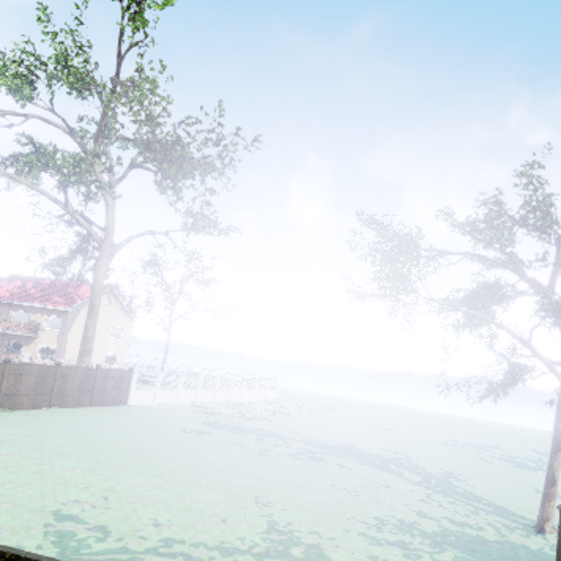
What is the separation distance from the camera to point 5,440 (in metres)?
19.4

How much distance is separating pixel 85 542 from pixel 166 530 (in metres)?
1.91

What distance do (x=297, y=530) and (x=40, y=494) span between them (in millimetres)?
6823

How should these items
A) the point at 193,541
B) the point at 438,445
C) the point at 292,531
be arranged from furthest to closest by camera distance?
1. the point at 438,445
2. the point at 292,531
3. the point at 193,541

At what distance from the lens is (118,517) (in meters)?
12.5

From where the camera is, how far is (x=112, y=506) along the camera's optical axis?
13252 mm

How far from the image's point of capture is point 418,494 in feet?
64.3

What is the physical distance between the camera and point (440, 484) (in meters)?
22.3

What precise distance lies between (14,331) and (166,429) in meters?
31.5

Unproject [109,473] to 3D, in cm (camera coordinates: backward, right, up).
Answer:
(-1652, -545, -630)

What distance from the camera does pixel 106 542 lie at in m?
10.8

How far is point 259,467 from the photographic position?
2035cm

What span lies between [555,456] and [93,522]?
14.9 meters

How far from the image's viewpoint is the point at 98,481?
50.7ft

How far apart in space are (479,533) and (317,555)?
6816 millimetres

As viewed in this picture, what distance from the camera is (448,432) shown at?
166 ft

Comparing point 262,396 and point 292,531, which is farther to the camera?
point 262,396

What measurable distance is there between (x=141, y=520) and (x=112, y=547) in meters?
1.85

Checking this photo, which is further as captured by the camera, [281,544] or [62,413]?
[62,413]

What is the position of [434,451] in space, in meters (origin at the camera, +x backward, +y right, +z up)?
(-34.26, 10.98, -12.22)

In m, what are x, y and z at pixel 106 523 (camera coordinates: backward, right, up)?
(-11.94, -4.03, -5.76)

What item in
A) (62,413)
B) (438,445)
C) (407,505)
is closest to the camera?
(407,505)

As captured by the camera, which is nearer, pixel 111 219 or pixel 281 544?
pixel 281 544
